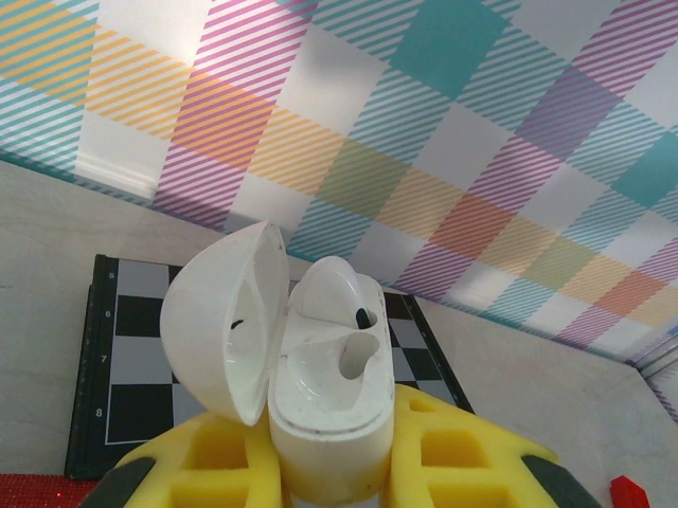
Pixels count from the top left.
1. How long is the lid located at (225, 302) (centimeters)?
3.2 centimeters, roughly.
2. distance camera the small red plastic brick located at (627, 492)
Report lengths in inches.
19.0 inches from the camera.
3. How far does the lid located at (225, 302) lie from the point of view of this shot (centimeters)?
It's roughly 5.9 centimeters from the lens.
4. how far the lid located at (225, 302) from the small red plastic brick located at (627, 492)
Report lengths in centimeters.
I'd say 61.9 centimeters.
